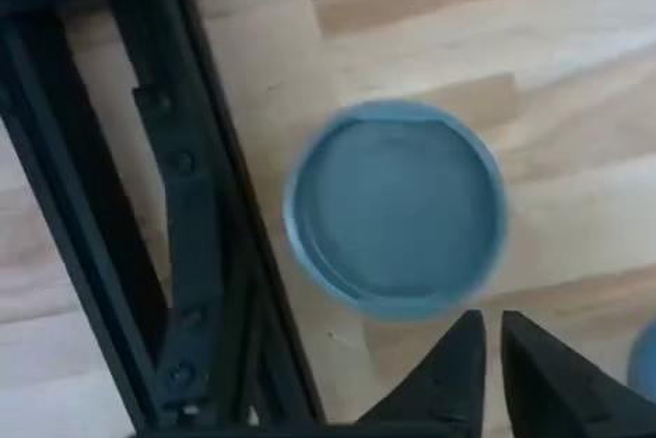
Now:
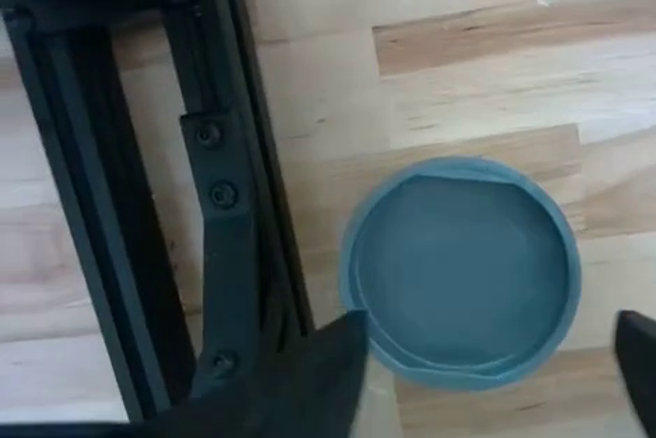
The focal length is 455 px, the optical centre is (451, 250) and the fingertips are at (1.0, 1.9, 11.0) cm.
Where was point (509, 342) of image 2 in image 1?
[449, 269]
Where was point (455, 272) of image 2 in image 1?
[394, 210]
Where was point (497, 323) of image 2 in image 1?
[436, 255]
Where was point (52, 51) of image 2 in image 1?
[6, 37]
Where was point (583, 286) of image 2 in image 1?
[514, 218]
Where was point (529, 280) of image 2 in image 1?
[461, 213]
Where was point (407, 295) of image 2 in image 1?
[353, 235]
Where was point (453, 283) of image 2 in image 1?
[393, 220]
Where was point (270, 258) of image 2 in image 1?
[232, 221]
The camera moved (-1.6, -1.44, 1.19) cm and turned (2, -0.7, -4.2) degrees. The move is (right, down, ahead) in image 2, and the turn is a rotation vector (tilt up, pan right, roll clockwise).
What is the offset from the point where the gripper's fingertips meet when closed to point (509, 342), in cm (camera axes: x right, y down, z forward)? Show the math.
Match in image 1: (449, 269)
Lens distortion: small
Without the rotation = (449, 269) rotated by (-2, 0.7, 4.2) degrees = (453, 285)
Parallax in y = 285 - 342 = -57 px
Pixels from centre = 285 - 250 = 35 px
Depth = (focal length * move down - pixels from centre * move ahead) / parallax = (455 * (-1.44) - 35 * 1.19) / (-57) = (-655.2 - 41.65) / (-57) = -696.85 / (-57) = 12.2 cm
Right of the camera = (x - centre x) * depth / focal length = (509 - 451) * 12.2 / 455 = 1.6 cm
Down from the camera = (y - centre y) * depth / focal length = (342 - 250) * 12.2 / 455 = 2.5 cm
Offset = (right, down, depth) - fingertips = (1.6, 2.5, 12.2) - (1.0, 1.9, 11.0) = (0.6, 0.6, 1.2) cm
Between the fingers? maybe
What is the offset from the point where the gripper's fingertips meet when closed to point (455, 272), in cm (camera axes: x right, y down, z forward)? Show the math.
Match in image 1: (394, 210)
Lens distortion: small
Without the rotation = (394, 210) rotated by (-2, 0.7, 4.2) degrees = (402, 222)
Parallax in x = 402 - 455 = -53 px
Pixels from centre = 402 - 451 = -49 px
Depth = (focal length * move right - pixels from centre * move ahead) / parallax = (455 * (-1.6) - (-49) * 1.19) / (-53) = (-728 - (-58.31)) / (-53) = -669.69 / (-53) = 12.6 cm
Right of the camera = (x - centre x) * depth / focal length = (455 - 451) * 12.6 / 455 = 0.1 cm
Down from the camera = (y - centre y) * depth / focal length = (272 - 250) * 12.6 / 455 = 0.6 cm
Offset = (right, down, depth) - fingertips = (0.1, 0.6, 12.6) - (1.0, 1.9, 11.0) = (-0.9, -1.3, 1.6) cm
Between the fingers? no
